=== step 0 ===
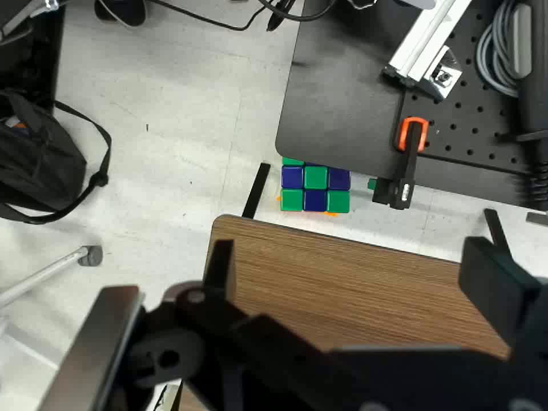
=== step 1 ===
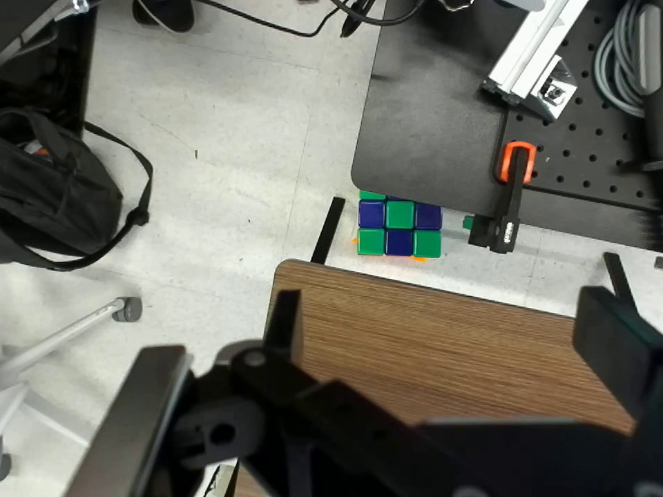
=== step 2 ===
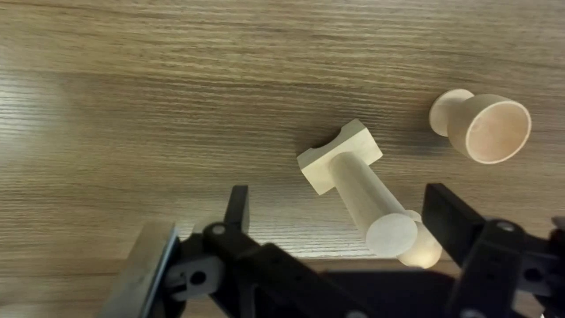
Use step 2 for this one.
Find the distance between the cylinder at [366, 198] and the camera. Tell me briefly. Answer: 0.6ft, roughly.
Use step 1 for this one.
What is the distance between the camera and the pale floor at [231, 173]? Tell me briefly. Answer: The camera is 4.6ft from the pale floor at [231, 173].
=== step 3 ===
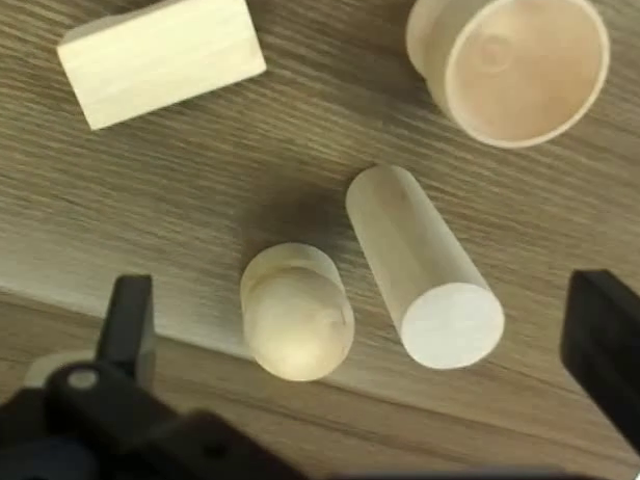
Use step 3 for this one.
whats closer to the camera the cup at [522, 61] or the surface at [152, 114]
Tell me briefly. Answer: The nearer one is the cup at [522, 61].
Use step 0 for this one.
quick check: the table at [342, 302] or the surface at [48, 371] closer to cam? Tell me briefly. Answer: The table at [342, 302] is in front.
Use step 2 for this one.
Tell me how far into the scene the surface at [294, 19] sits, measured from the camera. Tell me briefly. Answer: Roughly 0.8ft from the viewpoint.
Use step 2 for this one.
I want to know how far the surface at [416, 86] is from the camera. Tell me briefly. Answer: The surface at [416, 86] sits about 0.9ft away.
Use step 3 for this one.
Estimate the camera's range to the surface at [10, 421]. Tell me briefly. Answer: Roughly 0.4ft from the viewpoint.
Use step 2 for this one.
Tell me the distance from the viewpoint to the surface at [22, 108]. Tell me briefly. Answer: 0.9ft or so.
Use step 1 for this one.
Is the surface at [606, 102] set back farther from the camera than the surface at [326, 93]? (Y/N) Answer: N
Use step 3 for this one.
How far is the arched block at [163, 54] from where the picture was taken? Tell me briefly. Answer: It's roughly 0.8ft from the lens.
